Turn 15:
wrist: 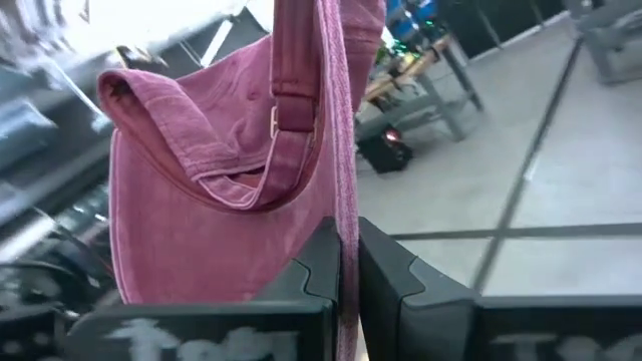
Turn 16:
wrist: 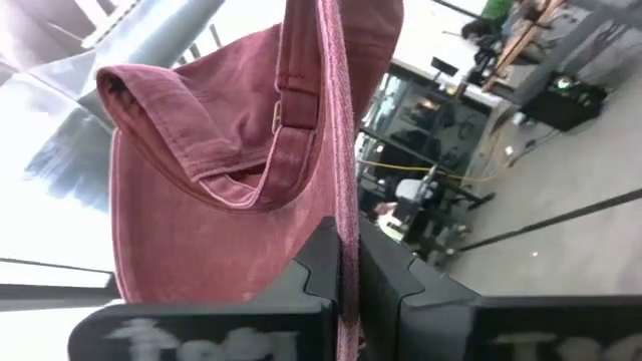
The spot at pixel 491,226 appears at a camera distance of 3373 mm.
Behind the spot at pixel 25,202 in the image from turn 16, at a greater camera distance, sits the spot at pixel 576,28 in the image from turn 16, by 1269 mm.
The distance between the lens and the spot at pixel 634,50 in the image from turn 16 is 2547 mm.
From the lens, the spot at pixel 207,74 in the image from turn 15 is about 217 mm away.
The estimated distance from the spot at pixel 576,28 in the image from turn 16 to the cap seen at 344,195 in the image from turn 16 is 3550 mm.
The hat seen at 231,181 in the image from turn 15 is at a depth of 191 mm.
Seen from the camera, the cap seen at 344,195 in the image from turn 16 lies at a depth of 90 mm.
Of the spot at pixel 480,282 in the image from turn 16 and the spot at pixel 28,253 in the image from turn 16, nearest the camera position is the spot at pixel 28,253 in the image from turn 16.
